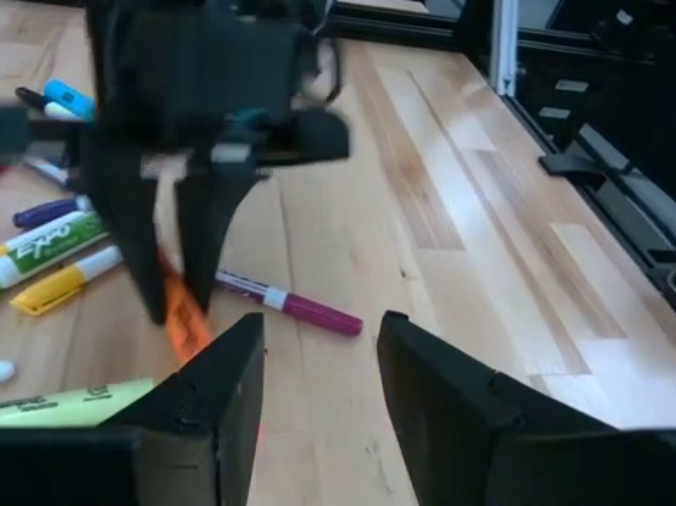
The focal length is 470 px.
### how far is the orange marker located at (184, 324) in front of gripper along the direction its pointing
98 millimeters

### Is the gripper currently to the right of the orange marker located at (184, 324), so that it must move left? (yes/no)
Yes

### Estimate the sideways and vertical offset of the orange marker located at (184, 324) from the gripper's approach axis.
Left 56 millimeters and down 50 millimeters

